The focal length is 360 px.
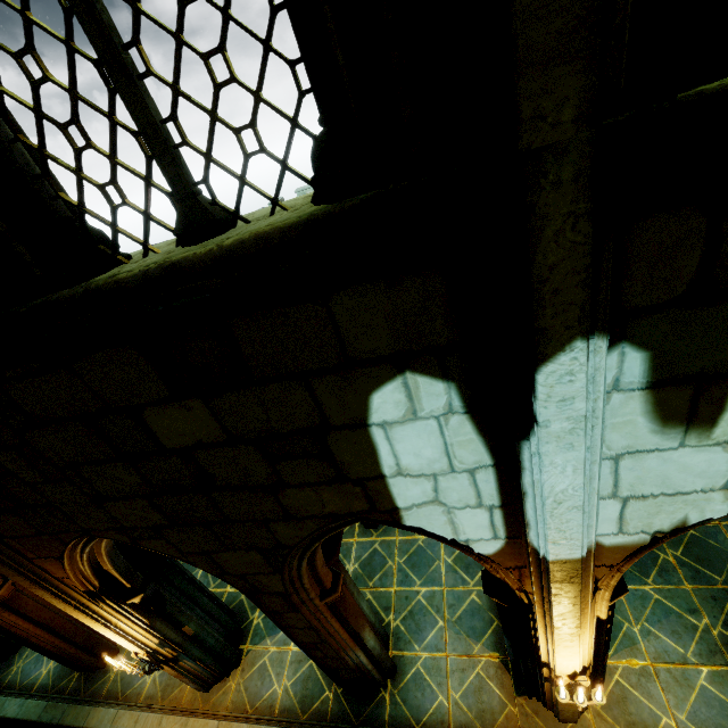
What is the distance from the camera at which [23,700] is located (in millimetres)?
7316

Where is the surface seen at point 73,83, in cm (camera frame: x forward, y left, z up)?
(169, 135, 130)

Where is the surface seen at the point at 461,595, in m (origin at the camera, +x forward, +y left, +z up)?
(6.57, -1.76, -4.18)

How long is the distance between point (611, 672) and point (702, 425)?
5447mm

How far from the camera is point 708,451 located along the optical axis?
2102 millimetres

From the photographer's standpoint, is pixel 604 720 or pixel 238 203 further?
pixel 604 720

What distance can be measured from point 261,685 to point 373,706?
2107 millimetres

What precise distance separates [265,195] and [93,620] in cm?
625

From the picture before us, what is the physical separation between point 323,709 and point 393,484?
18.9ft

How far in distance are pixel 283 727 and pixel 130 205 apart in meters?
7.60

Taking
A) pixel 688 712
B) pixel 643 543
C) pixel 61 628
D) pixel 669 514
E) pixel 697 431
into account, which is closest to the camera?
pixel 697 431

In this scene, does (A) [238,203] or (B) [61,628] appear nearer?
(A) [238,203]

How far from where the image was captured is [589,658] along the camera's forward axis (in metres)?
3.98

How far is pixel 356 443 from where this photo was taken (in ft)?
8.04

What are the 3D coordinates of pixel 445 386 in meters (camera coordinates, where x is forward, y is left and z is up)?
(2.08, -0.46, -0.13)

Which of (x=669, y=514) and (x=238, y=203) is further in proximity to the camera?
(x=669, y=514)

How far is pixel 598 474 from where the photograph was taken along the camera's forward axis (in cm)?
232

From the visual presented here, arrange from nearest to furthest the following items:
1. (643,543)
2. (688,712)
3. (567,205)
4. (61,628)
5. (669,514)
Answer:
(567,205) < (669,514) < (643,543) < (688,712) < (61,628)

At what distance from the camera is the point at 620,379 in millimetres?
1903

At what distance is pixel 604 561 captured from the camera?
2.88m

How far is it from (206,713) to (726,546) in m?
9.19

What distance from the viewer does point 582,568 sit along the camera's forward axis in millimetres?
2799

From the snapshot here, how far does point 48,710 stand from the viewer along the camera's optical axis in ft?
23.0
